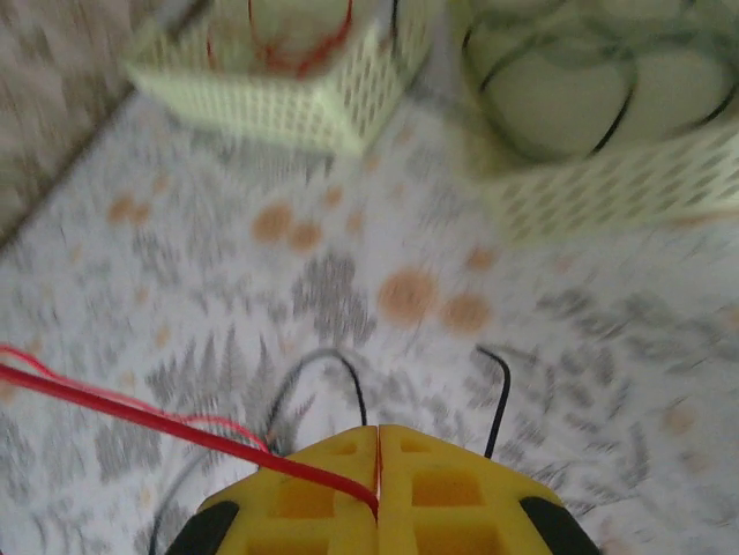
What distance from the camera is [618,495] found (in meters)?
0.210

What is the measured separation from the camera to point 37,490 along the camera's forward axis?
1.148ft

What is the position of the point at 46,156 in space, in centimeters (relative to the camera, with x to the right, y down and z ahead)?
(-43.8, -16.2, 59.9)

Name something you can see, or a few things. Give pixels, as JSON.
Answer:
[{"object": "red cable", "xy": [172, 426]}]

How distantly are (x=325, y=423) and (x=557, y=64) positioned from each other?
304mm

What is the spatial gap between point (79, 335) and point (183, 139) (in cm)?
23.0

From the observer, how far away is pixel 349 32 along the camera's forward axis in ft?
1.484

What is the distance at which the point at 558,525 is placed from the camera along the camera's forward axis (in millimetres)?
57

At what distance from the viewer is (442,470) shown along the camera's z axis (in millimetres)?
71

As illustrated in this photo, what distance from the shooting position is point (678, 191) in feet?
0.741

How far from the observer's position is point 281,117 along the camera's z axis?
37.0 cm

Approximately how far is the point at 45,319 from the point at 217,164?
232mm

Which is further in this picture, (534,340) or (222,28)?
(222,28)

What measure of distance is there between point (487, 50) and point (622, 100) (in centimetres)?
11.4

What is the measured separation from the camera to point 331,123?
0.337 meters

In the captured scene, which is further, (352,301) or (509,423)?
(352,301)

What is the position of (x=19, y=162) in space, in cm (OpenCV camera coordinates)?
(-45.9, -14.9, 57.8)

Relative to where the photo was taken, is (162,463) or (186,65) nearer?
(162,463)
